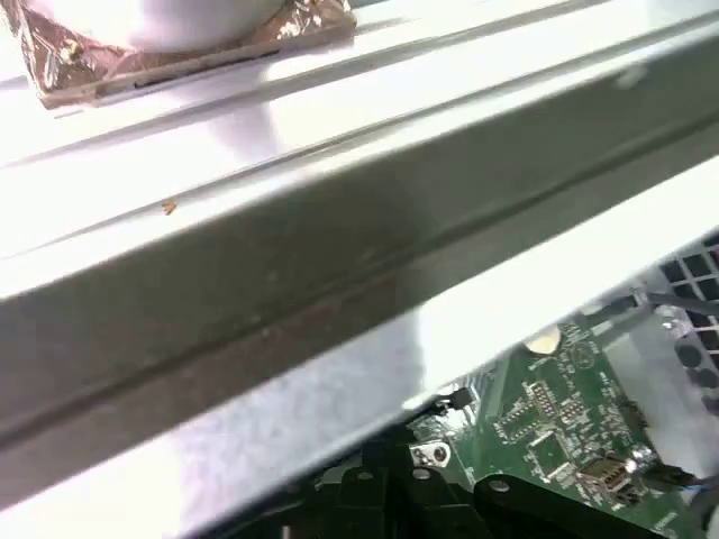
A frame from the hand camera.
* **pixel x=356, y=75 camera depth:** 24 centimeters.
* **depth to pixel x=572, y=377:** 20 centimeters.
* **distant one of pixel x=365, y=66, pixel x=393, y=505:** Pixel x=365, y=66.
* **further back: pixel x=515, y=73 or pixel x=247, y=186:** Pixel x=515, y=73.
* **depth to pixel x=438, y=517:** 9 centimeters.
